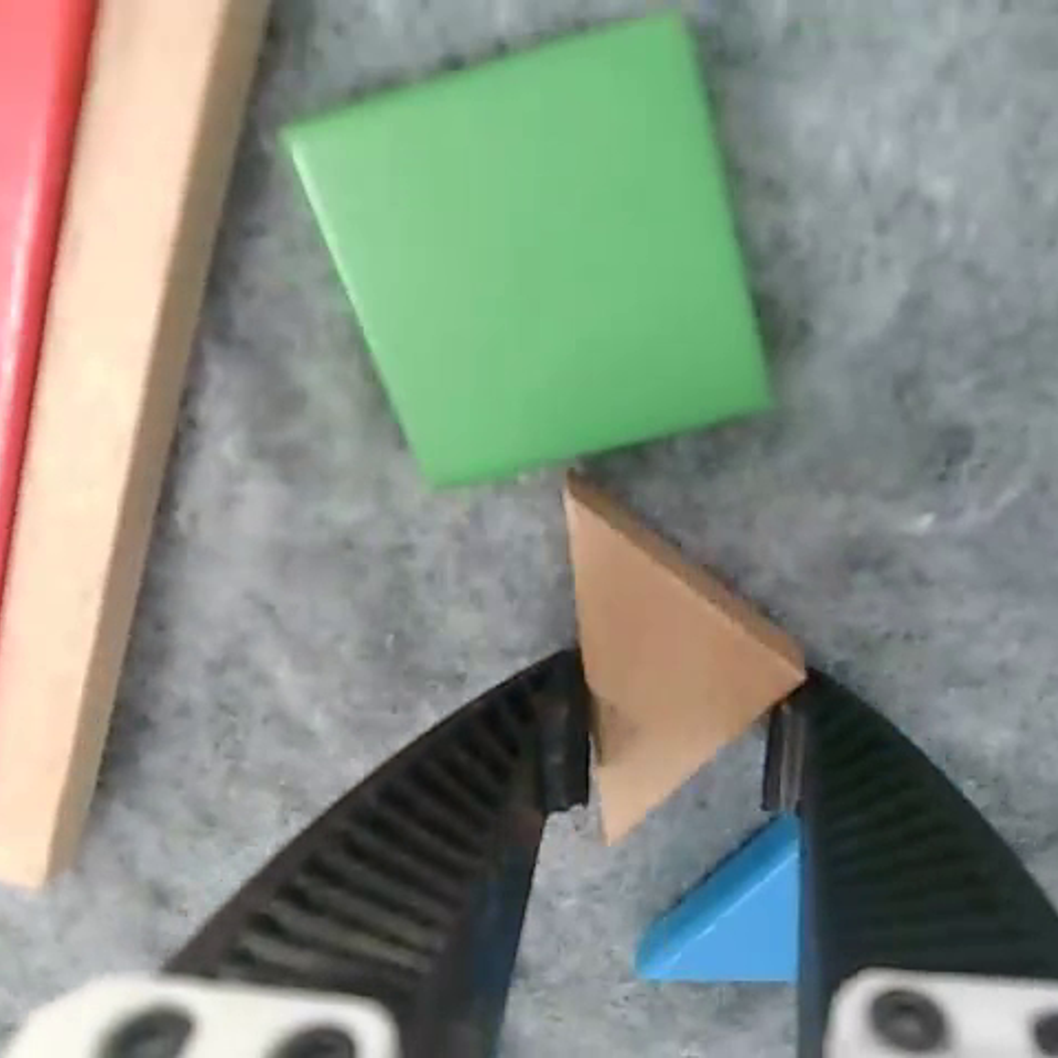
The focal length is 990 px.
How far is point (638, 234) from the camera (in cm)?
9.3
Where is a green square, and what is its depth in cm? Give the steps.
Location: (525, 221)
Edge pixels: (482, 67), (591, 451)
Apparent span = √((591 - 482)² + (451 - 67)²) = 399 px
Physical span ≈ 3.6 cm
Depth = focal length · physical span / apparent span = 990 · 3.6 / 399 = 8.9 cm
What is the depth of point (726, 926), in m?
0.129
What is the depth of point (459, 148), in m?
0.089
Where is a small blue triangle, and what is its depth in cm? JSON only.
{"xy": [730, 931], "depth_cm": 13.0}
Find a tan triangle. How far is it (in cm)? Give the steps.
Location: (686, 666)
Edge pixels: (584, 658), (786, 634)
Apparent span = √((786 - 584)² + (658 - 634)²) = 203 px
Physical span ≈ 2.3 cm
Depth = focal length · physical span / apparent span = 990 · 2.3 / 203 = 11.2 cm
